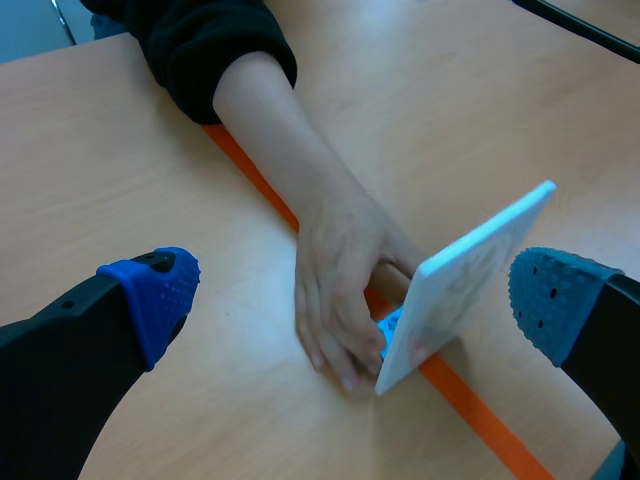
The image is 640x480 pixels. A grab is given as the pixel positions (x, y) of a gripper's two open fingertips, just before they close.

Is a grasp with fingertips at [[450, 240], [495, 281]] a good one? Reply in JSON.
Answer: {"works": true}

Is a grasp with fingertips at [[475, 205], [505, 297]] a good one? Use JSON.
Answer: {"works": true}

